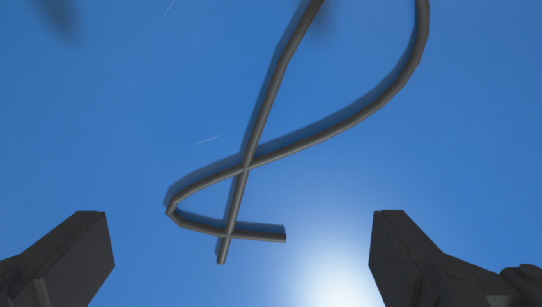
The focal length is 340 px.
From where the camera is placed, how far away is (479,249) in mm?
162

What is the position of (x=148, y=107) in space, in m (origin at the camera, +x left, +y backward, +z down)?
(0.050, -0.138, -0.019)

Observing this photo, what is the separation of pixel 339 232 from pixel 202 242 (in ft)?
0.215

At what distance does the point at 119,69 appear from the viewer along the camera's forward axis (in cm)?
13.2

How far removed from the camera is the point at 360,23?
127 mm

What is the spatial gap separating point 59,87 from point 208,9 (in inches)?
2.69

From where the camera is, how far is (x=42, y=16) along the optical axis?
0.126 metres

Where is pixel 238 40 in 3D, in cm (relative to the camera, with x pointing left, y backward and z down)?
(1.3, -12.9, -4.3)

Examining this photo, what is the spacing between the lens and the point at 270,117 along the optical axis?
13.9 cm

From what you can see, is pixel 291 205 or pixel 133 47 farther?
pixel 291 205

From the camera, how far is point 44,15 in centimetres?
12.6

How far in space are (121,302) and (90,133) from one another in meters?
0.091

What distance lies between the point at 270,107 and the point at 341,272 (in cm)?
9.1

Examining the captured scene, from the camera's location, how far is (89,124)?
0.140 m

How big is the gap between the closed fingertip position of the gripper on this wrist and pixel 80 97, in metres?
0.091

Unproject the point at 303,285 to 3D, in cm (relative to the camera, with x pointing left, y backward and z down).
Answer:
(-1.6, -16.9, 6.7)

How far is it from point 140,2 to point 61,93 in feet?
0.164

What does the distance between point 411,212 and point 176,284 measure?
0.120 metres

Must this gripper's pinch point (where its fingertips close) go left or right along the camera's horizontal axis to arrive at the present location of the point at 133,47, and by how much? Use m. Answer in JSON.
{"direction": "left", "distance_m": 0.044}

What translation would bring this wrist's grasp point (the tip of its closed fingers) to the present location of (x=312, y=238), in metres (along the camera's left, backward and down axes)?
(-0.029, -0.059, 0.015)

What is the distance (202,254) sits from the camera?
163 millimetres

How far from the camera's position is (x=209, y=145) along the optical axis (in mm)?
143
